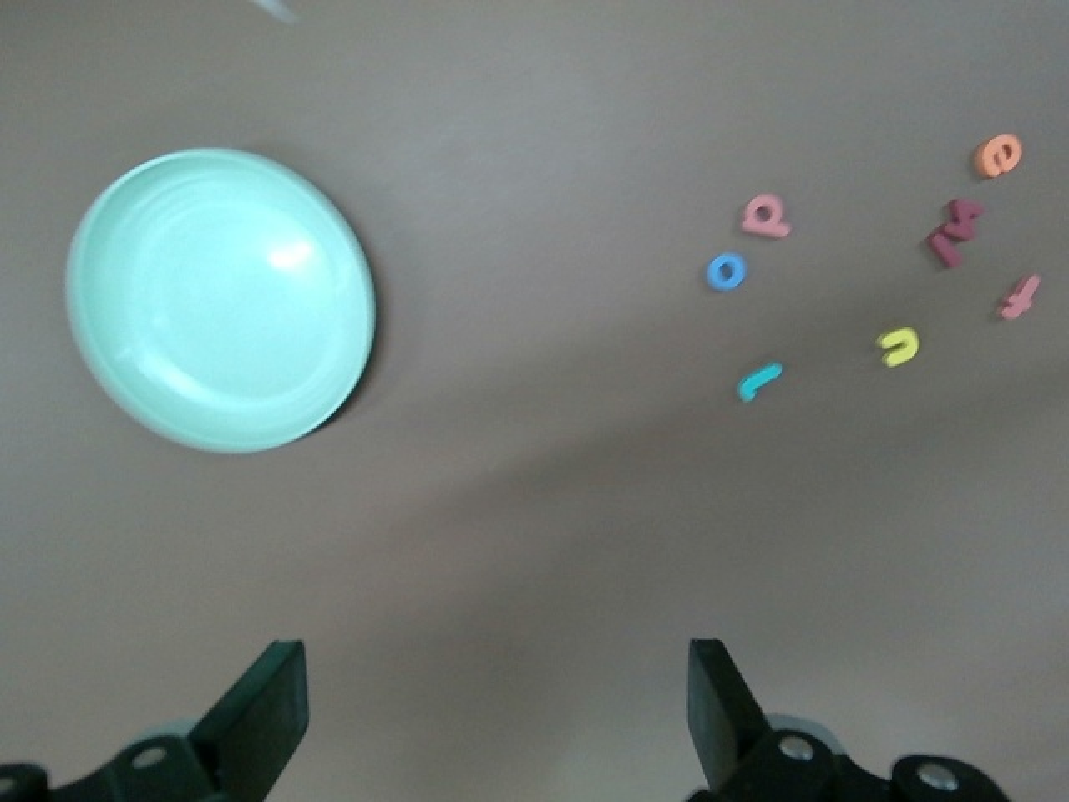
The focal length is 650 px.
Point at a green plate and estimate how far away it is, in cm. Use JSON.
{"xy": [221, 293], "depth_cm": 44.6}
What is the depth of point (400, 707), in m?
0.530
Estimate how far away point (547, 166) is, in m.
0.436
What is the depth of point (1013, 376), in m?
0.478
